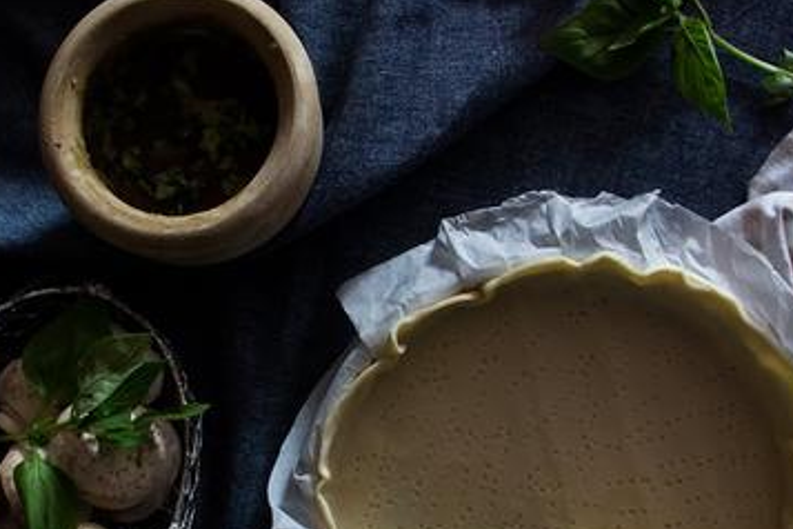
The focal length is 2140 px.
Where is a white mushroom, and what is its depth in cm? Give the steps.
Position in the image: (121, 470)
Opposite edges: (49, 458), (178, 472)
Apparent span = sqrt((178 - 49)**2 + (472 - 458)**2) = 130 px
Real span ~ 6.1 cm
Distance from the camera = focal length * real span / apparent span = 2140 * 6.1 / 130 = 100.4 cm
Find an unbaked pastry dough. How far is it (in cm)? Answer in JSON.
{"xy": [567, 472], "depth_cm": 107.7}
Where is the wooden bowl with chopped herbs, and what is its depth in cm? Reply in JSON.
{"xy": [183, 121], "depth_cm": 104.1}
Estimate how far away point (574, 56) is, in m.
1.054
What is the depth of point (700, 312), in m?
1.055
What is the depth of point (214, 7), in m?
1.019
